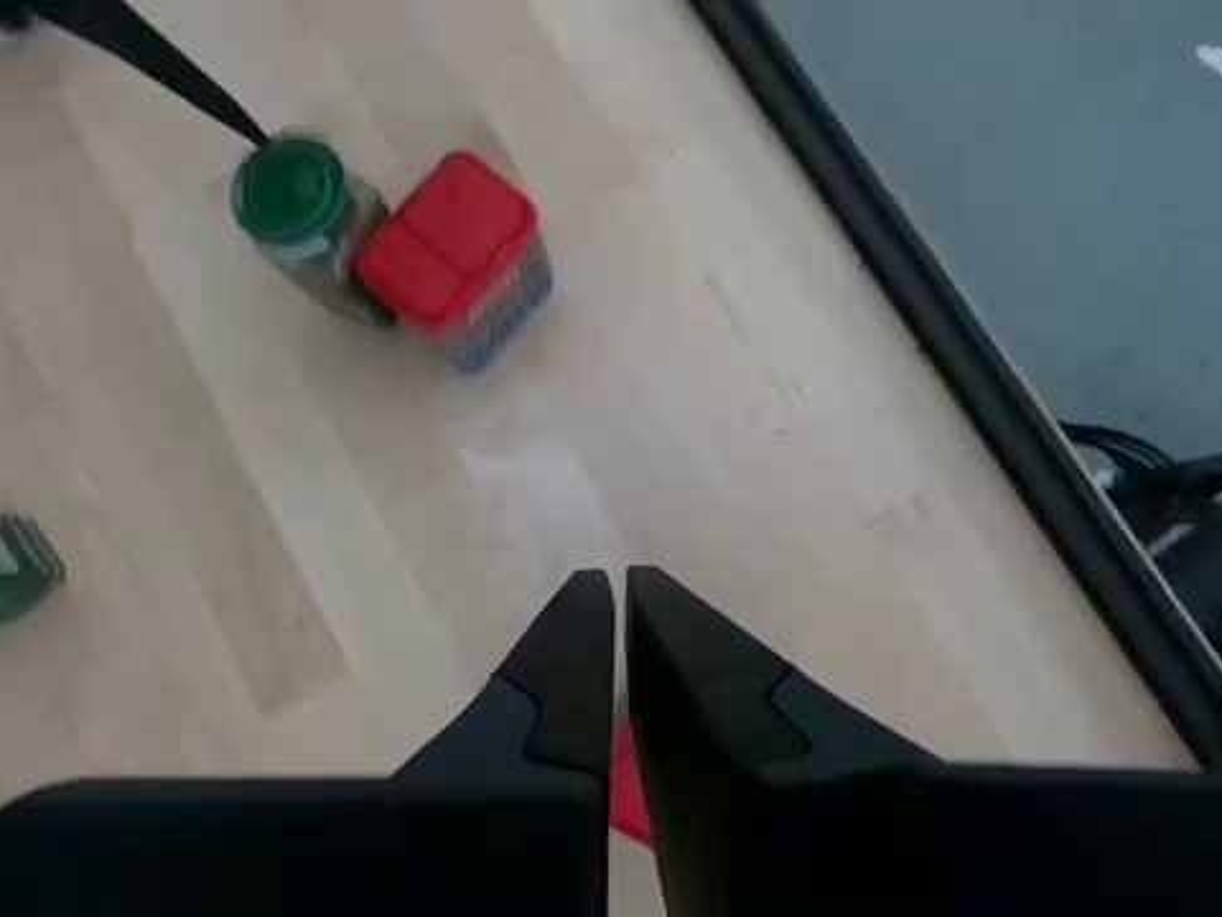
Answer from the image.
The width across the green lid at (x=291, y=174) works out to 4.4 centimeters.
